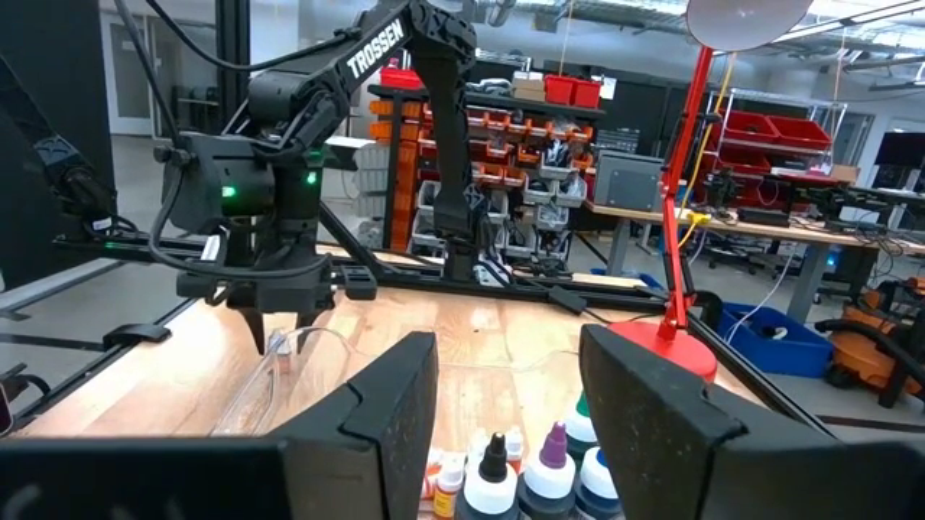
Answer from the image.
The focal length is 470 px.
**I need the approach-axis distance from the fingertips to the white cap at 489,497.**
Approx. 9.1 centimeters

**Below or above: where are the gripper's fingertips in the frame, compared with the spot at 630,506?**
Above

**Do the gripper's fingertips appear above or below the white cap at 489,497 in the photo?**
Above

